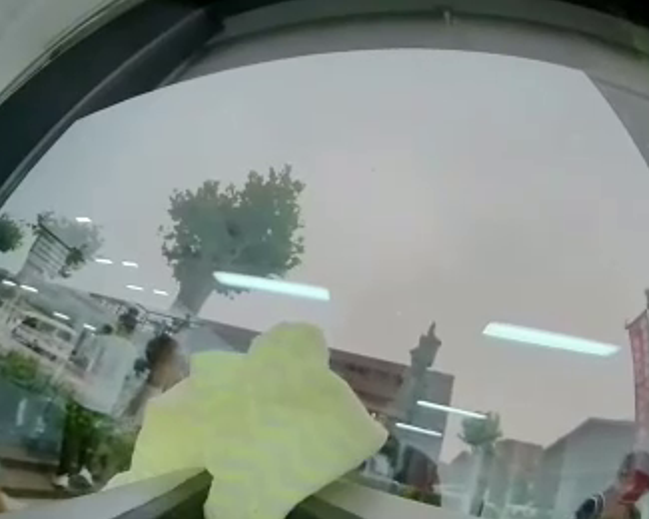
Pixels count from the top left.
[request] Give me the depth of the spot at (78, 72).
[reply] 51 cm or so.
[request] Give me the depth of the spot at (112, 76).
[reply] 60 cm or so.
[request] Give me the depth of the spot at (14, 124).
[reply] 38 cm or so.
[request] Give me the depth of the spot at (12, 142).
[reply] 39 cm or so.
